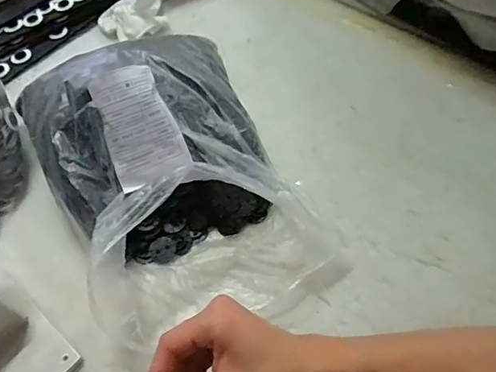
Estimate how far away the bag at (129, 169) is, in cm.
47.7
